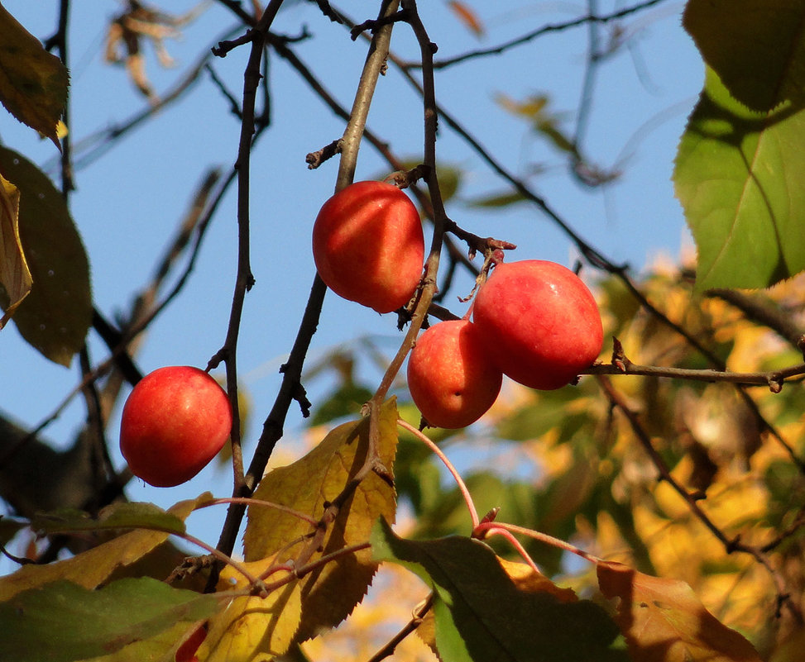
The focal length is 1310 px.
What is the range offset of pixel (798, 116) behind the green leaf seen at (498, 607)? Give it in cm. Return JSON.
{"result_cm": 4.5}

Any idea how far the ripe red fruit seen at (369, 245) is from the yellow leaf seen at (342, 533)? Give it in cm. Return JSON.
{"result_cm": 5.6}

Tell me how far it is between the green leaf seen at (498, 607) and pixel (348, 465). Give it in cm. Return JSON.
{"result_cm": 5.3}

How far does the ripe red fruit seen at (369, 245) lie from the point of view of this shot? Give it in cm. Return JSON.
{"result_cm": 25.3}

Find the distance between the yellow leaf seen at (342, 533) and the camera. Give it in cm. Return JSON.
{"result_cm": 25.1}

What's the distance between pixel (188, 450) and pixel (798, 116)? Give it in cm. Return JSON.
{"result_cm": 13.9}

